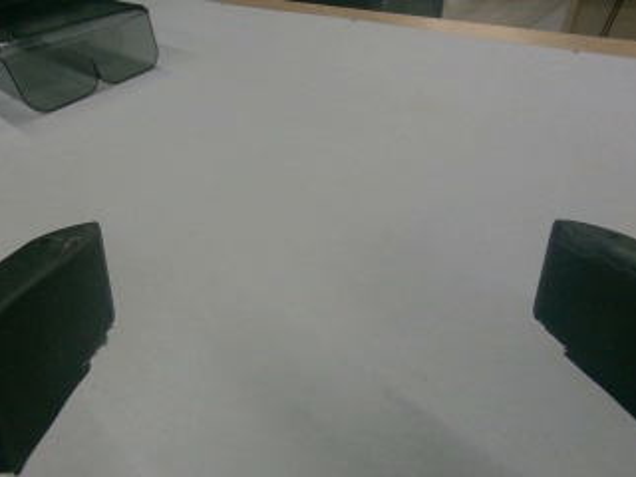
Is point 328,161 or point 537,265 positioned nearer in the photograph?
point 537,265

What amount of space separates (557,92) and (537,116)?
0.123 ft

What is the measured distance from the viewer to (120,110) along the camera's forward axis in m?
0.312

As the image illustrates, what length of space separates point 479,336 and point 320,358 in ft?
0.179

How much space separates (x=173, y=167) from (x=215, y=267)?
0.092m

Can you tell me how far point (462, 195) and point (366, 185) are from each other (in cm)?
4.6

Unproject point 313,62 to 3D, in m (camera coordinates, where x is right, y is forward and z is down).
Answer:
(-0.005, 0.357, -0.146)

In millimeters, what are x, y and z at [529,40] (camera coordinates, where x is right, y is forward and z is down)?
(185, 389, -174)

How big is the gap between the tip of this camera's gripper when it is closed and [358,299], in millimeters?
57

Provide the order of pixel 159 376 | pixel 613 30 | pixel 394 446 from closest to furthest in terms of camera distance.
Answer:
1. pixel 394 446
2. pixel 159 376
3. pixel 613 30

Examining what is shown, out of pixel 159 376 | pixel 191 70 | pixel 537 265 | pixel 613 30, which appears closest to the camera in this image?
pixel 159 376

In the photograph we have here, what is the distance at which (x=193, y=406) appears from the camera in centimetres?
13.6

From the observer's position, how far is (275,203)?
214 mm

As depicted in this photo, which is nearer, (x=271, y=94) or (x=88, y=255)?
(x=88, y=255)

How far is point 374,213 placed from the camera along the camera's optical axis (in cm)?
20.4

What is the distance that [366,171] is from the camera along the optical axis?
230 mm

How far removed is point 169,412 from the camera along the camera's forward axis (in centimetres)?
13.4

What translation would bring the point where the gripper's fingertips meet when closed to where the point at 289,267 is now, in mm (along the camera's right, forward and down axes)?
(-14, 68, 6)

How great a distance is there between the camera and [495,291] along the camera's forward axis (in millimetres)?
165

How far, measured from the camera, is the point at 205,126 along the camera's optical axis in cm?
28.4

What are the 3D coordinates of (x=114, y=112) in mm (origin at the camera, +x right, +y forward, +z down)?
(-151, 311, -94)

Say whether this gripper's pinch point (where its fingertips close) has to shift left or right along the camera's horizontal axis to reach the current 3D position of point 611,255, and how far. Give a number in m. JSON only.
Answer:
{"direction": "right", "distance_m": 0.046}

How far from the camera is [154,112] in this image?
306 mm

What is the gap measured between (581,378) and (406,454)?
6.1 cm

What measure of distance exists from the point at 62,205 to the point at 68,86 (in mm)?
149

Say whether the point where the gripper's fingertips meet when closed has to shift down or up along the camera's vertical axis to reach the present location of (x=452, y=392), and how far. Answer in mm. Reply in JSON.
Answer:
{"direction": "down", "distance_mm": 41}

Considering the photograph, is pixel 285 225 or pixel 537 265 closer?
pixel 537 265
